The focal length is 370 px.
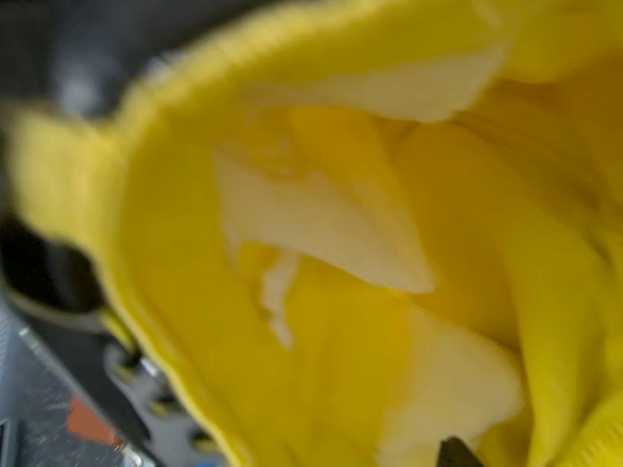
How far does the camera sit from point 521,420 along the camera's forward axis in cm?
17.1

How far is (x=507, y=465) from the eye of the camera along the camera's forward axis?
0.161 metres

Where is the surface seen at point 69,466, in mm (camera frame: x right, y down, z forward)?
(-285, 258, 438)

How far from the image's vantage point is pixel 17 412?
53.9cm

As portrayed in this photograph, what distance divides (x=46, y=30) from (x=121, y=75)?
0.041 ft

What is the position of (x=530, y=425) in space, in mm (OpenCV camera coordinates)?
(105, 86, 168)

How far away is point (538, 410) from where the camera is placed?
0.155 metres

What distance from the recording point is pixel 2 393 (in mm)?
577

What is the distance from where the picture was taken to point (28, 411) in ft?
1.714

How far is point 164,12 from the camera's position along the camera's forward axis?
47mm

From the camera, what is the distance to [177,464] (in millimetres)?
70

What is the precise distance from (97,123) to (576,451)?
199mm

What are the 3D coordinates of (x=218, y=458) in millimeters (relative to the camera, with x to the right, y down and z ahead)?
(-17, 40, 68)

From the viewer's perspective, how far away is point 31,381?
1.763 ft
